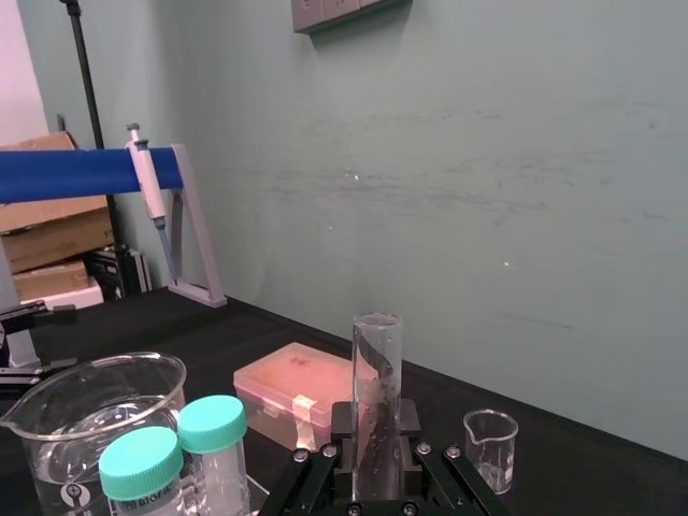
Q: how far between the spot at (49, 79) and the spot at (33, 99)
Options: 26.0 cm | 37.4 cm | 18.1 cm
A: 26.0 cm
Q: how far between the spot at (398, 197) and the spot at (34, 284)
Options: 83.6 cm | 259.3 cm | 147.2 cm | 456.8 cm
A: 147.2 cm
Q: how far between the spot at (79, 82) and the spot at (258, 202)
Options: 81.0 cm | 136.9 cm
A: 136.9 cm
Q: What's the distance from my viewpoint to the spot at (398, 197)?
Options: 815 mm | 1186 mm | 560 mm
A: 815 mm
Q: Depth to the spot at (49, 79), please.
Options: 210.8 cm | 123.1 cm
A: 210.8 cm
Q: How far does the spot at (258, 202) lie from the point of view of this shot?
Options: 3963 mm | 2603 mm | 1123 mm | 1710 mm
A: 1123 mm
